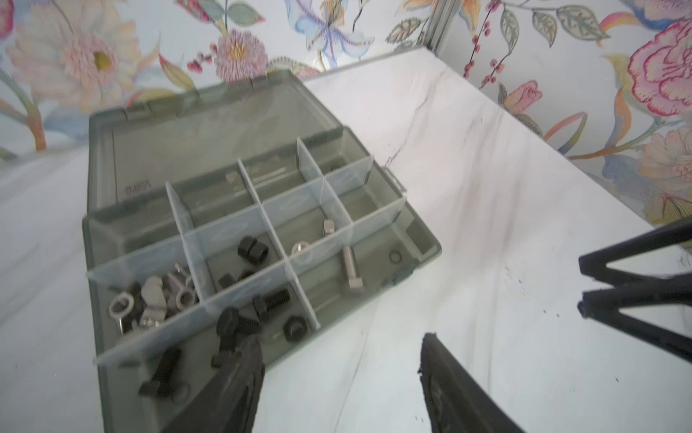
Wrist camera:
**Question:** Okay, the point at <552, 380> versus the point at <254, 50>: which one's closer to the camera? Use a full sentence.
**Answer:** Of the two, the point at <552, 380> and the point at <254, 50>, the one nearest the camera is the point at <552, 380>.

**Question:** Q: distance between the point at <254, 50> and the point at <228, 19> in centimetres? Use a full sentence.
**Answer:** The distance of the point at <254, 50> from the point at <228, 19> is about 5.5 cm.

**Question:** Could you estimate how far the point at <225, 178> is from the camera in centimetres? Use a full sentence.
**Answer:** The point at <225, 178> is at a depth of 28.3 cm.

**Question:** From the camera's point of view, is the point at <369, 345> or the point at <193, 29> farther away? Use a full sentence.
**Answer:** Given the point at <193, 29> and the point at <369, 345>, the farther one from the lens is the point at <193, 29>.

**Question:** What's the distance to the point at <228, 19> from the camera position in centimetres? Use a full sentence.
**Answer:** The point at <228, 19> has a depth from the camera of 36.5 cm.

